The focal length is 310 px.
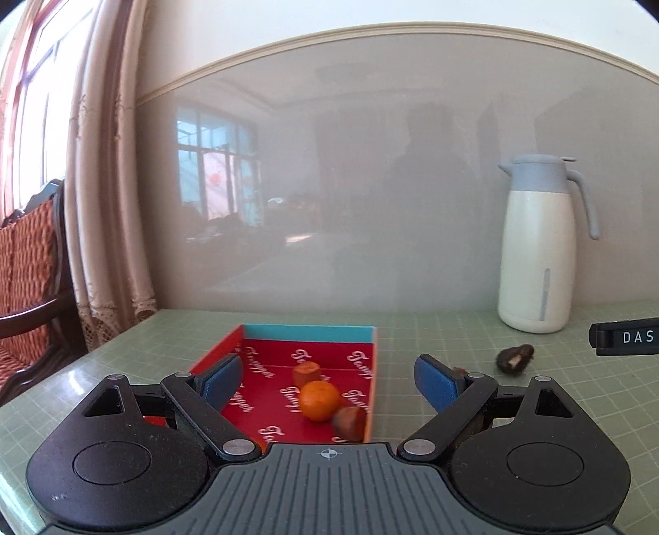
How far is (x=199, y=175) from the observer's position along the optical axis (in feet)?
1.843

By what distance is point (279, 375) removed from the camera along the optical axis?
337 mm

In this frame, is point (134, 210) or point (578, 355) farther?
point (134, 210)

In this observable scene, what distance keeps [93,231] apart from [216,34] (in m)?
0.505

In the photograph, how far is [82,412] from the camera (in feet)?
0.204

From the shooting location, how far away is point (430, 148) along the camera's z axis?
45.4 centimetres

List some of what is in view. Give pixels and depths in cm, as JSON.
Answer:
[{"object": "brown chestnut-like fruit", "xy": [349, 423], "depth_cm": 22.3}, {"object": "red tray", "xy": [267, 394], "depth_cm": 30.4}, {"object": "round mandarin", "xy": [319, 400], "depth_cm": 24.7}]

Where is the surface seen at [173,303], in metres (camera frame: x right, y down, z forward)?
(-0.364, 0.044, 0.654)

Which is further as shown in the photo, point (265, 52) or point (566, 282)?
point (265, 52)

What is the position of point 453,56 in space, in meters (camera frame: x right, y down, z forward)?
(0.217, -0.399, 0.393)

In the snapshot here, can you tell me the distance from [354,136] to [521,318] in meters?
0.391

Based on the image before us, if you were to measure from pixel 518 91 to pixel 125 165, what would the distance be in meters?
0.781

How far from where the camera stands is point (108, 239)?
1.785 feet

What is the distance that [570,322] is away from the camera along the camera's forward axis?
37.6 cm

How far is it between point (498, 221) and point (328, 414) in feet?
1.362

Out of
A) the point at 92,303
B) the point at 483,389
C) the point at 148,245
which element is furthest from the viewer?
the point at 148,245

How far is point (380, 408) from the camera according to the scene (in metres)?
0.275

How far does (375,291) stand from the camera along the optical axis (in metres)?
0.536
